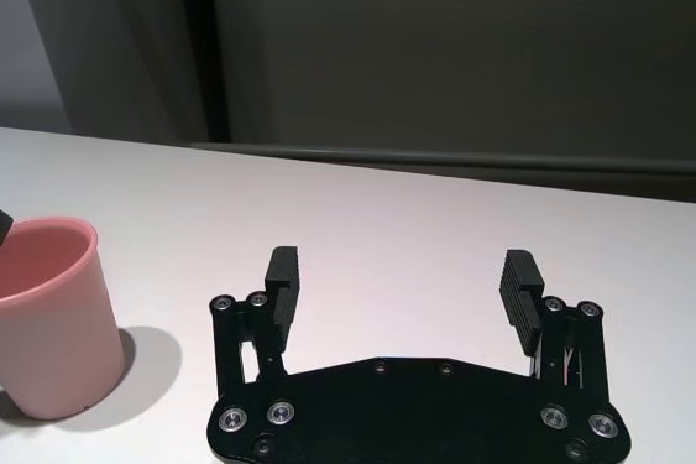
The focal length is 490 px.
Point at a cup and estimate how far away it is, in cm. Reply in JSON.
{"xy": [42, 323], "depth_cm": 21.0}
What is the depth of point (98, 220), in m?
0.40
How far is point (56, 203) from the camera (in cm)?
42.3
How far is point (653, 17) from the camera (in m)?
0.81
